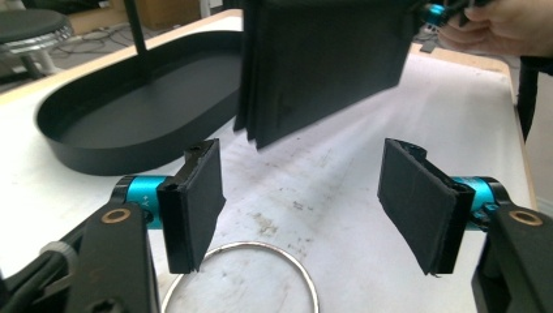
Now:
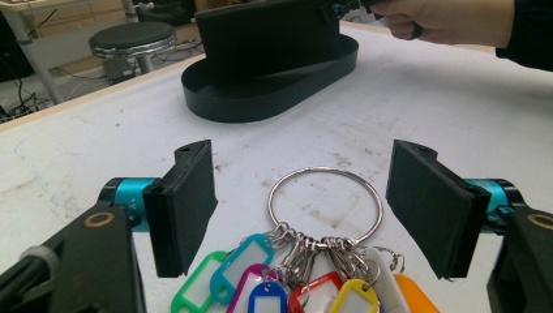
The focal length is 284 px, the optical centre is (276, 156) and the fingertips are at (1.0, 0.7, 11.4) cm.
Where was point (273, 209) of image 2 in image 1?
out of view
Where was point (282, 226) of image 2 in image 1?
out of view
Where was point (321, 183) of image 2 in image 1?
[237, 269]
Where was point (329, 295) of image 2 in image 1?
out of view
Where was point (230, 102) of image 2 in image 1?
[113, 149]
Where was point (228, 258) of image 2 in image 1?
out of view
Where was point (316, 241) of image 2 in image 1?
out of view
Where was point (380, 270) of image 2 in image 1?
out of view
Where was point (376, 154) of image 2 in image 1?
[307, 209]
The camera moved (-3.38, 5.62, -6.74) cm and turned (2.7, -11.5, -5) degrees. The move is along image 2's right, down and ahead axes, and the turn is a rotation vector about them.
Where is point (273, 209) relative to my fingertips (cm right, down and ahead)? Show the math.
Same point in image 1: out of view, so can't triangulate
Depth by eye ~ 22.3 cm
Right of the camera = (x - centre x) * depth / focal length = (273 - 276) * 22.3 / 284 = -0.2 cm
Down from the camera = (y - centre y) * depth / focal length = (209 - 156) * 22.3 / 284 = 4.2 cm
Offset = (right, down, depth) - fingertips = (-0.2, 4.2, 22.3) - (1.0, 0.7, 11.4) = (-1.2, 3.5, 10.9) cm
Is that point where the fingertips would close? no
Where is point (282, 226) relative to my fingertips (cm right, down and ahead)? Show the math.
Same point in image 1: out of view, so can't triangulate
Depth by eye ~ 20.3 cm
Right of the camera = (x - centre x) * depth / focal length = (282 - 276) * 20.3 / 284 = 0.4 cm
Down from the camera = (y - centre y) * depth / focal length = (226 - 156) * 20.3 / 284 = 5.0 cm
Offset = (right, down, depth) - fingertips = (0.4, 5.0, 20.3) - (1.0, 0.7, 11.4) = (-0.6, 4.3, 8.9) cm
Is that point where the fingertips would close? no
